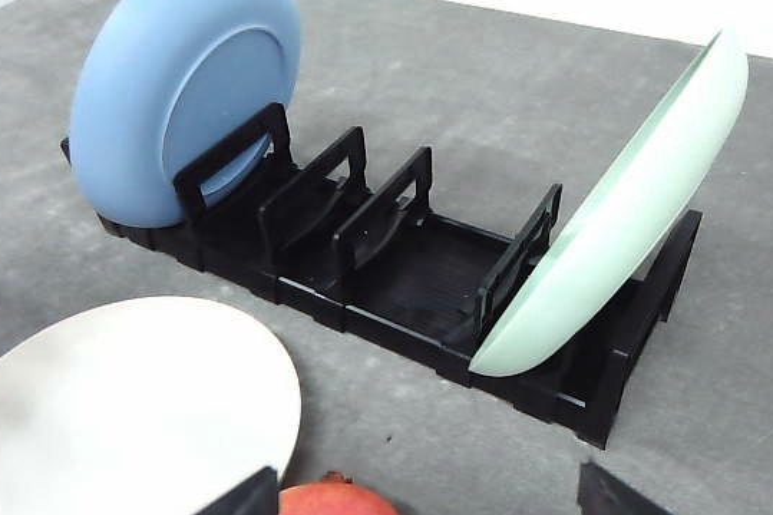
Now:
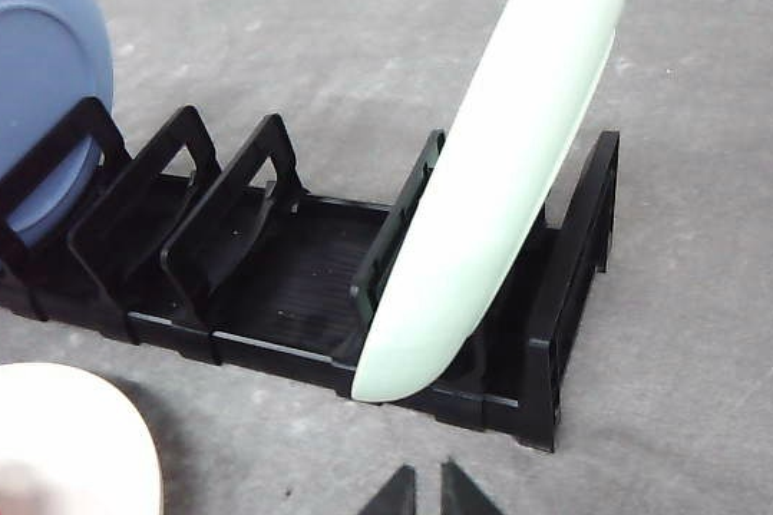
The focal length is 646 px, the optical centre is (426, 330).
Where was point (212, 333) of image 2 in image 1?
[346, 306]
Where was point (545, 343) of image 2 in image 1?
[625, 356]
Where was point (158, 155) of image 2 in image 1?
[330, 160]
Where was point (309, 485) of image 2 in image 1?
[405, 436]
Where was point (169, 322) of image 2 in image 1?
[312, 290]
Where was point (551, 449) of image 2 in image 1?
[602, 447]
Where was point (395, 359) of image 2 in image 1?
[521, 340]
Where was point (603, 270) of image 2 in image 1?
[664, 319]
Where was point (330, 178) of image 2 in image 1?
[448, 204]
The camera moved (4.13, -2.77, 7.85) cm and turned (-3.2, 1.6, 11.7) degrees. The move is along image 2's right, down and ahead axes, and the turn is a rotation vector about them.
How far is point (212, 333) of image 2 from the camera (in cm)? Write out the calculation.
Same point in image 1: (346, 306)
Lens distortion: small
Without the rotation = (346, 306) rotated by (3.2, -1.6, -11.7) degrees = (321, 289)
Disparity in x = 321 - 212 = 109 px
Pixels from centre = 321 - 426 = -105 px
Depth = (focal length * move right - pixels from centre * move ahead) / disparity = (646 * 4.13 - (-105) * 7.85) / 109 = (2667.98 - (-824.25)) / 109 = 3492.23 / 109 = 32.0 cm
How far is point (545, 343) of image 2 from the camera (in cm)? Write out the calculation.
Same point in image 1: (625, 356)
Lens distortion: small
Without the rotation = (625, 356) rotated by (3.2, -1.6, -11.7) degrees = (603, 281)
Disparity in y = 281 - 343 = -62 px
Pixels from centre = 281 - 330 = -49 px
Depth = (focal length * move down - pixels from centre * move ahead) / disparity = (646 * (-2.77) - (-49) * 7.85) / (-62) = (-1789.42 - (-384.65)) / (-62) = -1404.77 / (-62) = 22.7 cm
